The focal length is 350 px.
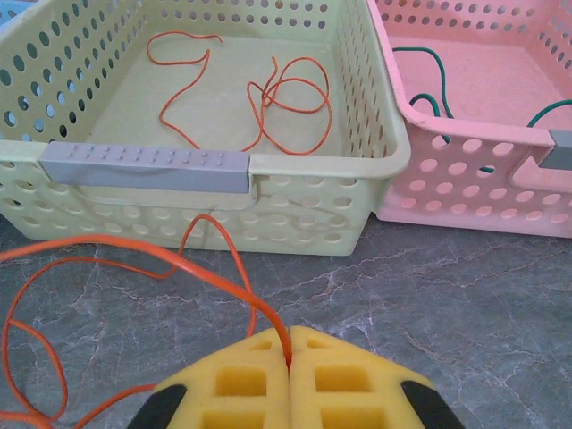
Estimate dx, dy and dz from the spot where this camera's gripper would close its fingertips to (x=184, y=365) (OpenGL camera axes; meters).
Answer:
(-0.050, -0.039, -0.072)

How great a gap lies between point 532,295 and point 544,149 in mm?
91

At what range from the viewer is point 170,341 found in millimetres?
172

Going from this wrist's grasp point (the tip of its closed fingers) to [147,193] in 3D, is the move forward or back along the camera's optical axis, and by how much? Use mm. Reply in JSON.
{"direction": "forward", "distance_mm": 63}

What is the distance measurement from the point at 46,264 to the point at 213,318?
0.103 m

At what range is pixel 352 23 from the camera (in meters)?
0.276

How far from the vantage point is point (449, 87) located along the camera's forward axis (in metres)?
0.324

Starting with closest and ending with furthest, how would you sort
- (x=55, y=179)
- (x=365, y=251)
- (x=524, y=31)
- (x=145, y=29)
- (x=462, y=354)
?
(x=55, y=179) → (x=462, y=354) → (x=365, y=251) → (x=145, y=29) → (x=524, y=31)

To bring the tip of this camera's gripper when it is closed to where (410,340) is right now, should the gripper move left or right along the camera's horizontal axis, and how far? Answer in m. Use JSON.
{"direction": "right", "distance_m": 0.061}

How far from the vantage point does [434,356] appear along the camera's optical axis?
0.173 m

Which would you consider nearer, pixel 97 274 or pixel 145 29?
pixel 97 274

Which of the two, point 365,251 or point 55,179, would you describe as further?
point 365,251

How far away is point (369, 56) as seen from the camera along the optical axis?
21.0 centimetres

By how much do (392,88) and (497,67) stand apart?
25.9 centimetres

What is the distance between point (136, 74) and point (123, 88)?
0.079 ft

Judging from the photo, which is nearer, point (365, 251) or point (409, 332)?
point (409, 332)

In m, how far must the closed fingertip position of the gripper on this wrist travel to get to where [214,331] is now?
0.095

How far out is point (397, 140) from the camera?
14.6cm

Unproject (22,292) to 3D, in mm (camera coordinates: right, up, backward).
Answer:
(-143, -43, -185)

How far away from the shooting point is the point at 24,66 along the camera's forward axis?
0.199 metres

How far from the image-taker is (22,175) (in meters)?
0.148

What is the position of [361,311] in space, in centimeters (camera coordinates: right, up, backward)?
(3.8, -5.3, -18.6)

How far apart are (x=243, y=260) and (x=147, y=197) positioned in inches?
2.69

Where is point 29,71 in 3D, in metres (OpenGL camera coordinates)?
(-0.151, 0.082, -0.201)

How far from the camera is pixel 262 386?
7.0cm

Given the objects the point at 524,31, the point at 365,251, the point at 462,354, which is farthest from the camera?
the point at 524,31

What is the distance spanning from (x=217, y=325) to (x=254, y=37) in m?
0.305
